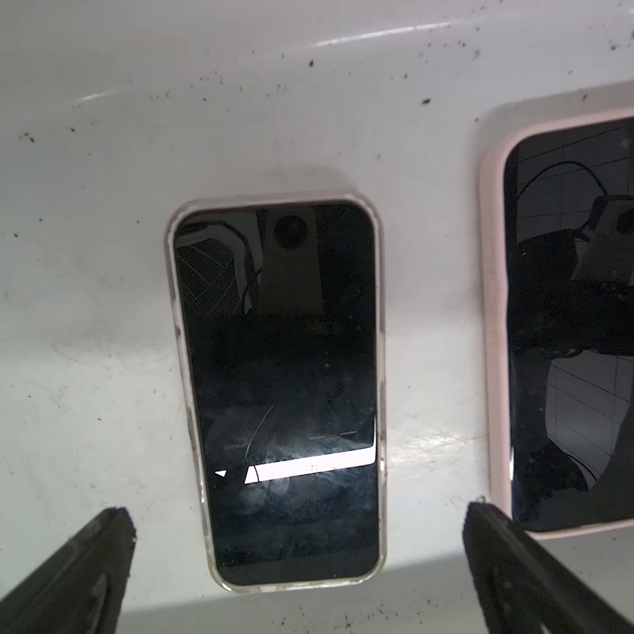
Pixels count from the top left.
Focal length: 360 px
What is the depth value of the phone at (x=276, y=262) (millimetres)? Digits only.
127
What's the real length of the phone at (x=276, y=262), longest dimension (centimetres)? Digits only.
15.6
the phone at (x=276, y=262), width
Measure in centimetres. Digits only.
7.6
